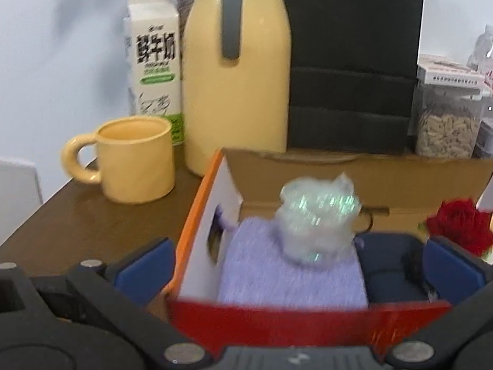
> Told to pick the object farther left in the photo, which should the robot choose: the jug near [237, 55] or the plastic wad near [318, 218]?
The jug
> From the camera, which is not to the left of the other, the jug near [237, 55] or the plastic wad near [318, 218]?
The plastic wad
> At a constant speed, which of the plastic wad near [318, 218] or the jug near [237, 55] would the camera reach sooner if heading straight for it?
The plastic wad
